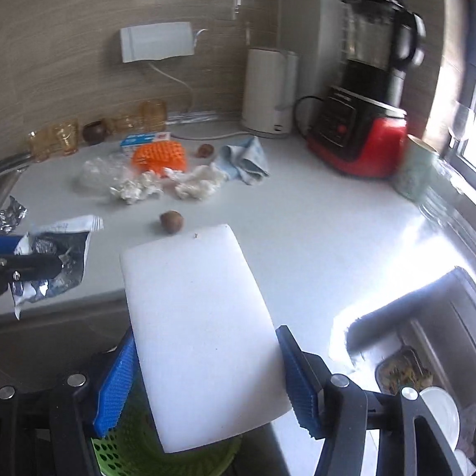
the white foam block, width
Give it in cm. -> 6.0 cm.
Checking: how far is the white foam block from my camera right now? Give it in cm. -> 10.8 cm.
